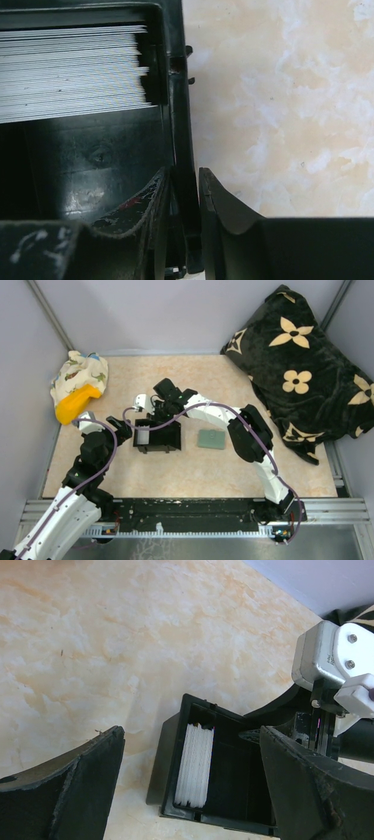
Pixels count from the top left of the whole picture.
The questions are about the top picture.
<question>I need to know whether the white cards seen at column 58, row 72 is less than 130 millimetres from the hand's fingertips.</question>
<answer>yes</answer>
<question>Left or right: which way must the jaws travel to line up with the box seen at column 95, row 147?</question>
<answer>left</answer>
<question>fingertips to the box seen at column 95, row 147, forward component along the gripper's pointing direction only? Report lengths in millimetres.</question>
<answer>27 millimetres</answer>
